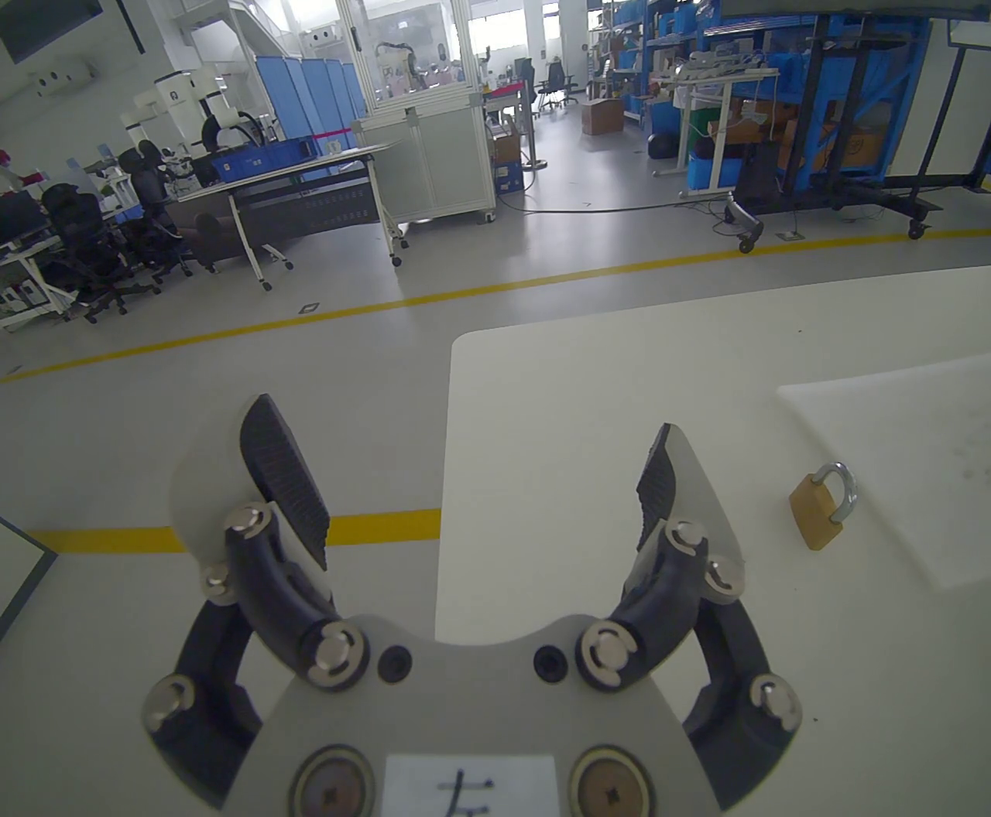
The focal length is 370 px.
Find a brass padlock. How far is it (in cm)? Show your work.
Location: (817, 514)
Opposite edges: (802, 481), (842, 521)
Size in pixels = √((842 - 802)² + (521 - 481)²) = 57 px
Actual size ≈ 3.7 cm
Depth = focal length · actual size / size in pixels = 370 · 3.7 / 57 = 24.0 cm
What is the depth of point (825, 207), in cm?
209.3
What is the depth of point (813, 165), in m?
2.049
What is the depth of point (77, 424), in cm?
188.6
